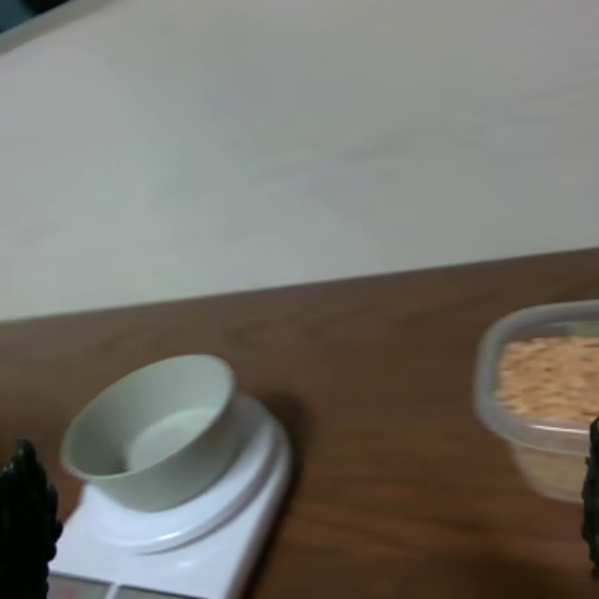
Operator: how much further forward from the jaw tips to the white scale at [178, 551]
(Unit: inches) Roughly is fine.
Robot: Around 6 inches
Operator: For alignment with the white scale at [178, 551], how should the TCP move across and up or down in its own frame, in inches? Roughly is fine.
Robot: Left 3 inches, down 8 inches
